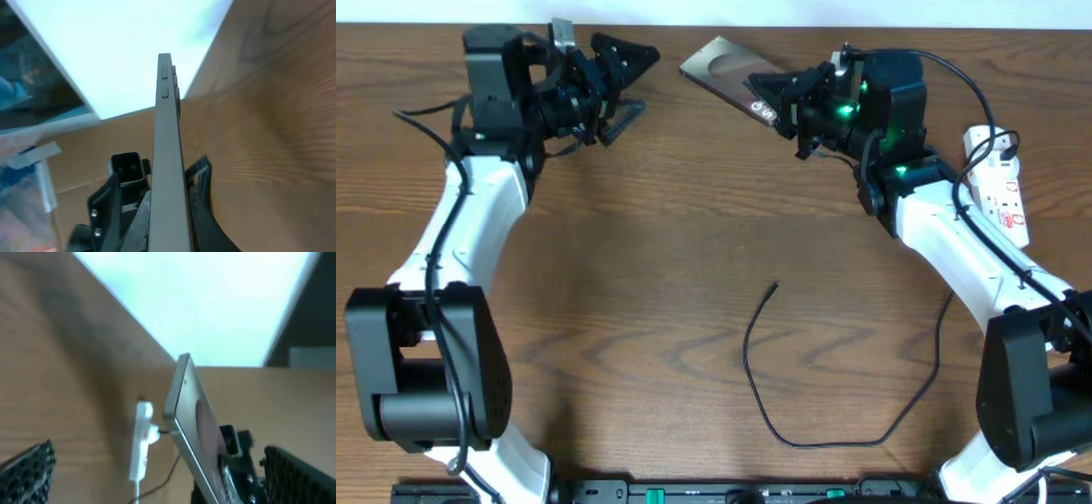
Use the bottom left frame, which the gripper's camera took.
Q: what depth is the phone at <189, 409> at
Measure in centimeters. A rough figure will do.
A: ~16 centimetres.
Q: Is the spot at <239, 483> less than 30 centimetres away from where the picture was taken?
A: Yes.
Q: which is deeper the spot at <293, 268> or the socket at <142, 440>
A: The socket at <142, 440>.
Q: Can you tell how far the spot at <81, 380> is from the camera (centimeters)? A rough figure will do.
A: ~40 centimetres.
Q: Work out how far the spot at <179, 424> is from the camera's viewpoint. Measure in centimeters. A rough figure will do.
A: ~13 centimetres.
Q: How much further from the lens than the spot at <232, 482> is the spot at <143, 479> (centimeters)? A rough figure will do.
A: ~49 centimetres.
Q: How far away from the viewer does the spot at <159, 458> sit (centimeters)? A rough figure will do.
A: ~83 centimetres.
